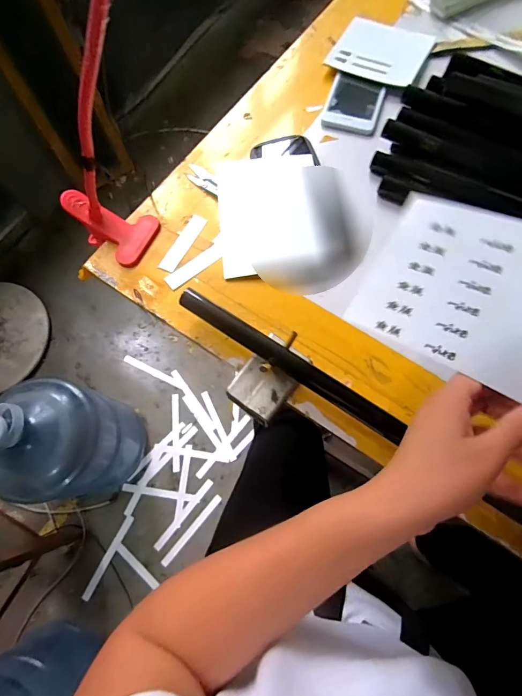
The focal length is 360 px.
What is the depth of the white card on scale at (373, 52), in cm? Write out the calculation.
Edge pixels: (336, 42), (422, 65)
Real size ≈ 13.2 cm
Apparent size = √((422 − 336)² + (65 − 42)²) = 89 px
Depth = focal length × real size / apparent size = 360 × 13.2 / 89 = 53.4 cm
